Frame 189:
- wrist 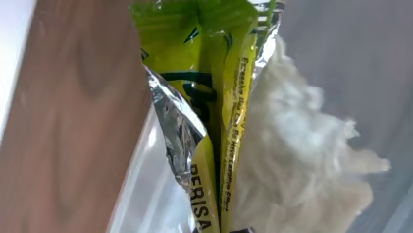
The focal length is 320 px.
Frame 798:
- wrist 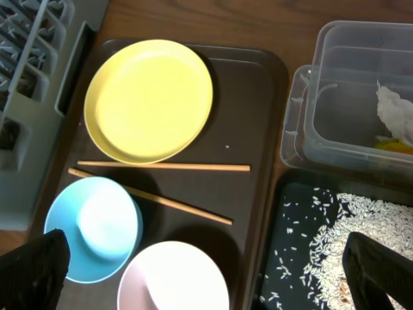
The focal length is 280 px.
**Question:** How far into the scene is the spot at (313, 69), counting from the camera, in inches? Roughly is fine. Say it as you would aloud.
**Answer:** eleven inches

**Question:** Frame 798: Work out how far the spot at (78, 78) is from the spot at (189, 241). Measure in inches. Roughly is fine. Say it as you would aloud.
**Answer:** twelve inches

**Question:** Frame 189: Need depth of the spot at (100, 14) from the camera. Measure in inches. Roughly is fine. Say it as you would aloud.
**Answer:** eleven inches

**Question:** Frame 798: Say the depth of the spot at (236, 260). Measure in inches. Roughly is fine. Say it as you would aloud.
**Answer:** thirteen inches

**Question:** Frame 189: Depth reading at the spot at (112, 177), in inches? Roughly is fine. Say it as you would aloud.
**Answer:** twelve inches

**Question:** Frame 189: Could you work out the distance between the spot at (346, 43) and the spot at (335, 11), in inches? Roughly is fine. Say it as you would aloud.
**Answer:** one inch

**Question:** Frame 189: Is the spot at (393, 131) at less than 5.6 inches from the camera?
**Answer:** no

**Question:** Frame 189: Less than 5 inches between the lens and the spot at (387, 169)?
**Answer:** no

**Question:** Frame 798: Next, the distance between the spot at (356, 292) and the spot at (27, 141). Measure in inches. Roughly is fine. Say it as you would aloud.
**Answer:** sixteen inches

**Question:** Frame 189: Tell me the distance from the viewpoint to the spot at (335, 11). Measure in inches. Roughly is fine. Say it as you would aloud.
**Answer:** nine inches

